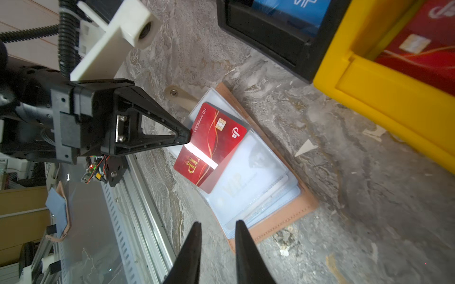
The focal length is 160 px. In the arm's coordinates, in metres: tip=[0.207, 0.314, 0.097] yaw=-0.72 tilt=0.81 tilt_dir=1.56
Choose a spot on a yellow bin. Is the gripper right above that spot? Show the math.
Yellow bin: pixel (382, 98)
Going straight down, the gripper lands at: (260, 204)
Gap right in the picture ~ 0.084 m
Gap up in the picture ~ 0.072 m
Picture right, in the arm's axes = (cos(yaw), sin(yaw)) = (cos(-0.72), sin(-0.72)) = (0.752, -0.659)
Picture up, in the arm's axes = (-sin(yaw), cos(yaw)) = (0.659, 0.752)
Move = gap right * picture right + gap up * picture up = 0.084 * (0.752, -0.659) + 0.072 * (0.659, 0.752) = (0.111, -0.001) m
New position = tip + move = (0.207, 0.314) + (0.111, -0.001) = (0.318, 0.313) m
Length of the move = sqrt(0.111**2 + (-0.001)**2) = 0.111 m
Lined up (within 0.02 m)? 0.111 >= 0.02, so no
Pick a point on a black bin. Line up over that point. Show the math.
Black bin: pixel (270, 37)
Going straight down, the gripper lands at: (260, 204)
Gap right in the picture ~ 0.022 m
Gap up in the picture ~ 0.137 m
Picture right, in the arm's axes = (cos(yaw), sin(yaw)) = (cos(-0.72), sin(-0.72)) = (0.752, -0.659)
Picture up, in the arm's axes = (-sin(yaw), cos(yaw)) = (0.659, 0.752)
Move = gap right * picture right + gap up * picture up = 0.022 * (0.752, -0.659) + 0.137 * (0.659, 0.752) = (0.107, 0.089) m
New position = tip + move = (0.207, 0.314) + (0.107, 0.089) = (0.314, 0.403) m
Length of the move = sqrt(0.107**2 + 0.089**2) = 0.139 m
Lined up already (within 0.02 m)? 0.139 >= 0.02, so no
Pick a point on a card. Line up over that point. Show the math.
Card: pixel (210, 144)
Going straight down, the gripper lands at: (260, 204)
Gap right in the picture ~ -0.045 m
Gap up in the picture ~ 0.055 m
Picture right, in the arm's axes = (cos(yaw), sin(yaw)) = (cos(-0.72), sin(-0.72)) = (0.752, -0.659)
Picture up, in the arm's axes = (-sin(yaw), cos(yaw)) = (0.659, 0.752)
Move = gap right * picture right + gap up * picture up = -0.045 * (0.752, -0.659) + 0.055 * (0.659, 0.752) = (0.002, 0.071) m
New position = tip + move = (0.207, 0.314) + (0.002, 0.071) = (0.209, 0.385) m
Length of the move = sqrt(0.002**2 + 0.071**2) = 0.071 m
Lined up already (within 0.02 m)? 0.071 >= 0.02, so no
